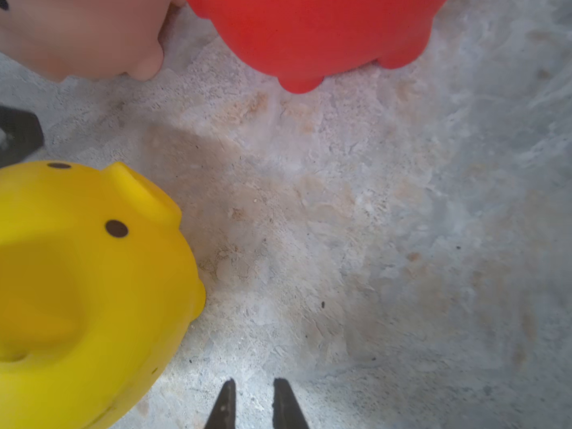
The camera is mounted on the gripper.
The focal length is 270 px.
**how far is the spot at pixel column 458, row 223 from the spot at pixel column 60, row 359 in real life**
168 mm

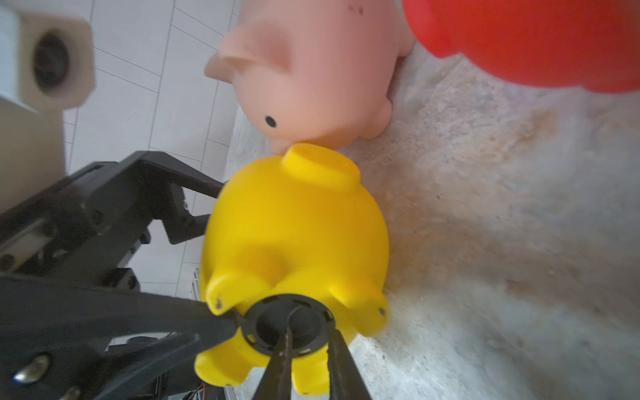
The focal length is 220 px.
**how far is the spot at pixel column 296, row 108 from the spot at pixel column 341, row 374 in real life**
116 mm

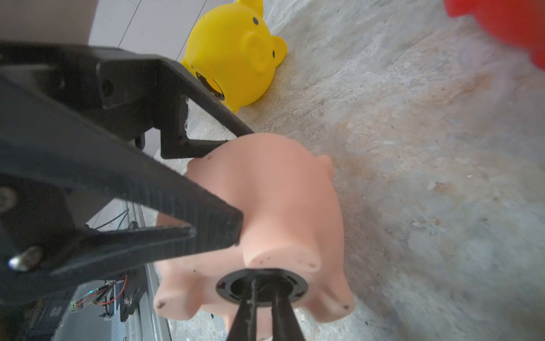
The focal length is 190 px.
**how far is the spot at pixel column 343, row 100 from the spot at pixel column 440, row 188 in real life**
104 mm

